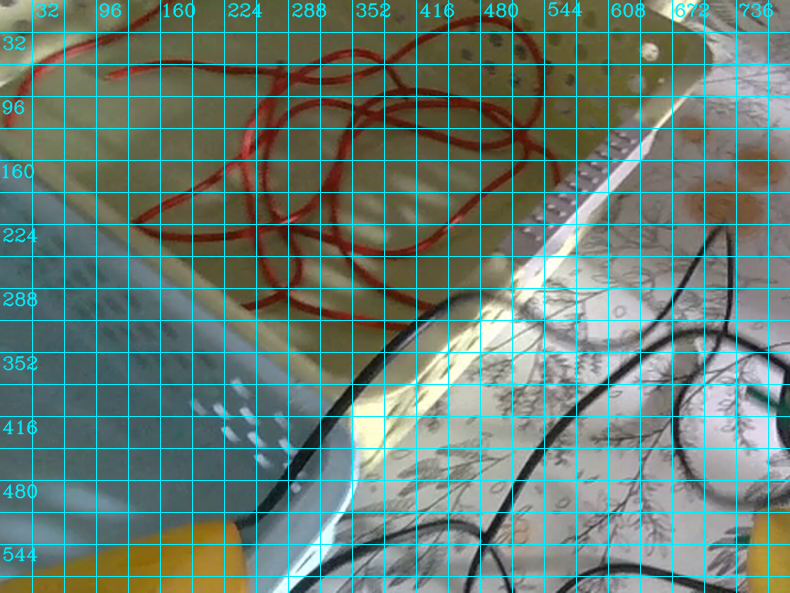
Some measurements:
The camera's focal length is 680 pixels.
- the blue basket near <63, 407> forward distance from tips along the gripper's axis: 126 mm
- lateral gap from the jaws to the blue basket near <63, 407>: 150 mm left
